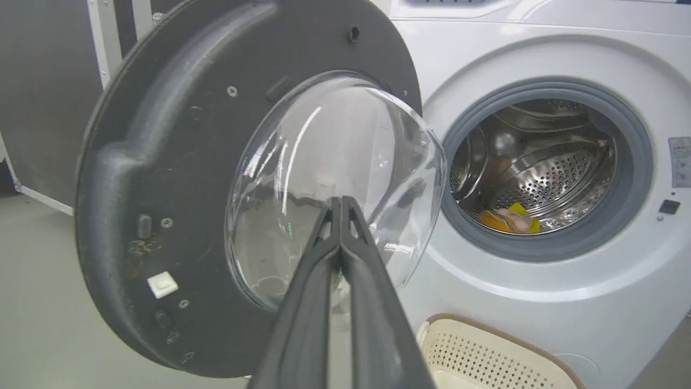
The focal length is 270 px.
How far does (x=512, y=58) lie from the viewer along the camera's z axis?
424 millimetres

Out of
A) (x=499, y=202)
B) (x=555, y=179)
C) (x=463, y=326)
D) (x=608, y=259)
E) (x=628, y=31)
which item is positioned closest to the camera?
(x=628, y=31)

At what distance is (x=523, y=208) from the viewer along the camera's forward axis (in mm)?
769

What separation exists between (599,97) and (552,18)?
0.471ft

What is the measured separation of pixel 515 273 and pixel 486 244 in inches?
3.26

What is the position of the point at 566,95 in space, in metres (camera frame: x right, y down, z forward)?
(0.360, -0.151, 0.413)

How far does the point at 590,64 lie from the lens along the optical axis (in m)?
0.383

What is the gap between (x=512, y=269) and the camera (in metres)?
0.540

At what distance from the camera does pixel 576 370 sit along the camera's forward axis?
0.533 m

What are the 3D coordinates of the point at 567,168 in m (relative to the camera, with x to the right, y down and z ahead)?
(0.628, -0.057, 0.725)

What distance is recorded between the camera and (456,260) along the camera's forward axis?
0.584 metres

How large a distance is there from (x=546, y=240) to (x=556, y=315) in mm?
151

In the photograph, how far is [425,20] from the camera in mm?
450

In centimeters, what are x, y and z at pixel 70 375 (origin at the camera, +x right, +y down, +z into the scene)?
(-61.8, 42.3, 54.8)

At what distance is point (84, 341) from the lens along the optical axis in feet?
2.042

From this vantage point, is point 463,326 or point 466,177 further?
point 466,177

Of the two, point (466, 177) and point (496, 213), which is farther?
point (466, 177)

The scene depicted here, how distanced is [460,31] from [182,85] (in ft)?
1.478

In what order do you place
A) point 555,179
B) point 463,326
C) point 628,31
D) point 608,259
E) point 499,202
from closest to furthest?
point 628,31
point 608,259
point 463,326
point 555,179
point 499,202

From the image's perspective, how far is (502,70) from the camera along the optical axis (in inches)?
17.20

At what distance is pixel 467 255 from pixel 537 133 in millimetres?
465

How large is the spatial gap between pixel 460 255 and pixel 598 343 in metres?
0.312

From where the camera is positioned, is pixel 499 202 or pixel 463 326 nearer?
pixel 463 326
